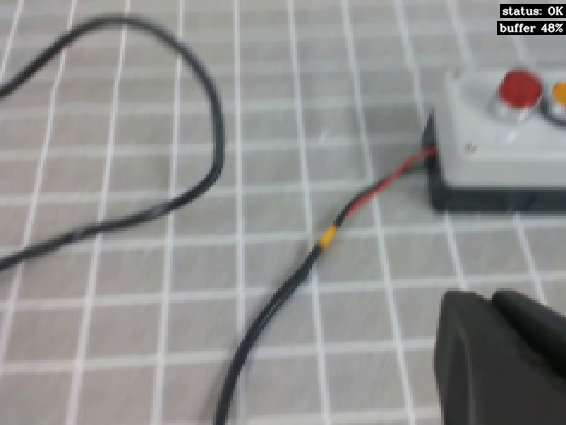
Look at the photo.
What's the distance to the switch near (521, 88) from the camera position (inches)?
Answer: 12.6 inches
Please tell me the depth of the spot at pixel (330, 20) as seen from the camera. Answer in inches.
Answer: 19.1 inches
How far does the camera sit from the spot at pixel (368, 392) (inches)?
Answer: 12.3 inches
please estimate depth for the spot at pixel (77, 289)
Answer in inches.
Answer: 13.8 inches
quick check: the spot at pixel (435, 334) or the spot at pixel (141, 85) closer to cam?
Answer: The spot at pixel (435, 334)
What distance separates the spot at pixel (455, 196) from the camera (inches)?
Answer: 14.0 inches
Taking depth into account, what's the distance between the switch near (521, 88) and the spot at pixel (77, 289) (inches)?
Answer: 11.8 inches
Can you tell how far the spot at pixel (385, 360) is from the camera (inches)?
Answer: 12.7 inches
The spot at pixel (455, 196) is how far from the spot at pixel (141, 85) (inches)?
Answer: 10.4 inches
